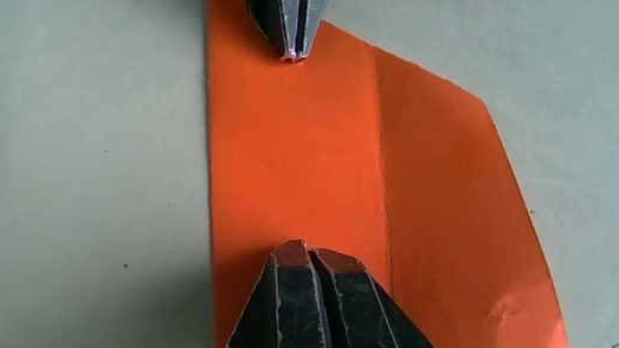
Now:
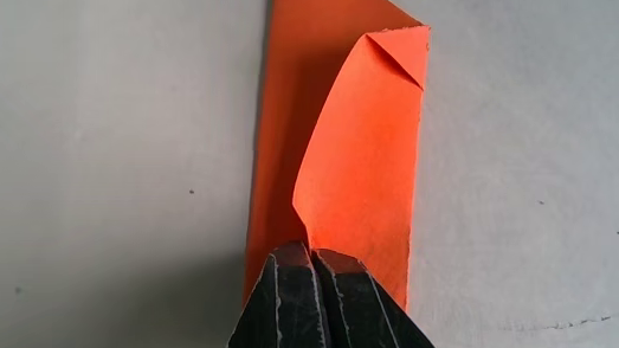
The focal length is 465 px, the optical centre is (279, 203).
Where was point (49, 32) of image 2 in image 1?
out of view
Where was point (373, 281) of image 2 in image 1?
on the gripper
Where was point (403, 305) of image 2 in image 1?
out of view
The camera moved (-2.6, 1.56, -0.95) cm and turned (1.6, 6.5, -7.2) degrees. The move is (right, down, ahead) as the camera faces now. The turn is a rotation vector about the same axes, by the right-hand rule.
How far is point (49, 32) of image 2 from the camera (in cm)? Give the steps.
Same point in image 1: out of view, so can't triangulate
Depth ≈ 11.1 cm
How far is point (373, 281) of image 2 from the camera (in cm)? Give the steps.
Same point in image 1: it moves with the camera, so can't triangulate
Depth ≈ 8.1 cm
